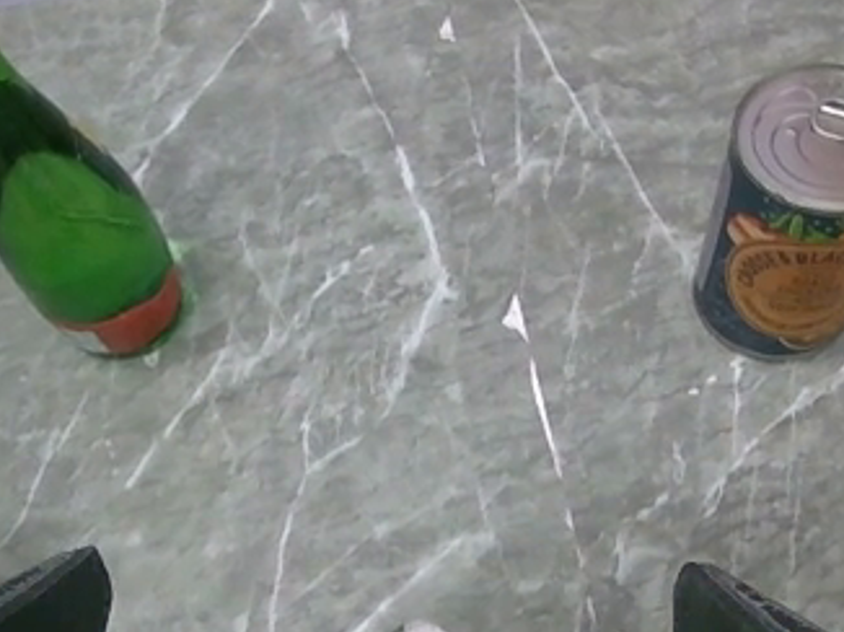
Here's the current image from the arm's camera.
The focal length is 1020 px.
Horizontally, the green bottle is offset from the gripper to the left.
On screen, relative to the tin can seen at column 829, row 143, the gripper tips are lower.
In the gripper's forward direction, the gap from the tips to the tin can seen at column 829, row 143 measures 257 mm.
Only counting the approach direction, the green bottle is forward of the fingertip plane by 255 mm.
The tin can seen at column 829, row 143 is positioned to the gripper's right.
